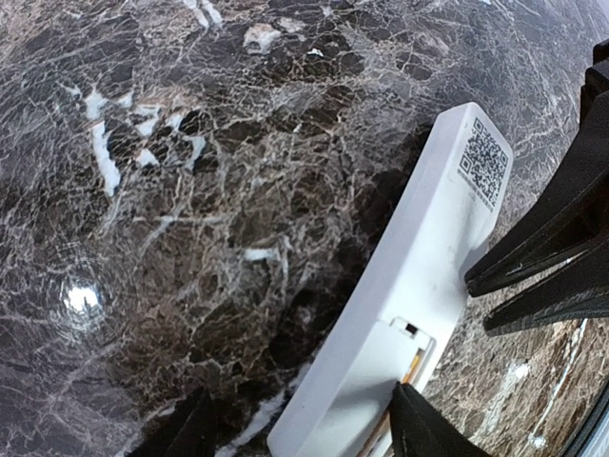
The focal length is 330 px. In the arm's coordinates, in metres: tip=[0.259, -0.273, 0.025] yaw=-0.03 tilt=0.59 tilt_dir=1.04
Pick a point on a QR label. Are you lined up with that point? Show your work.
QR label: at (482, 164)
Where the gripper would land: (304, 402)
Gap right in the picture ≈ 0.068 m
Gap up in the picture ≈ 0.079 m
Picture right, in the arm's axes = (cos(yaw), sin(yaw)) = (cos(-0.03), sin(-0.03)) = (1.000, -0.030)
Picture up, in the arm's axes = (-sin(yaw), cos(yaw)) = (0.030, 1.000)
Move = gap right · picture right + gap up · picture up = 0.068 · (1.000, -0.030) + 0.079 · (0.030, 1.000) = (0.070, 0.077) m
Goal = tip + move = (0.259, -0.273) + (0.070, 0.077) = (0.329, -0.196) m
Length of the move = √(0.070² + 0.077²) = 0.104 m
Lined up (within 0.02 m)? 0.104 ≥ 0.02, so no
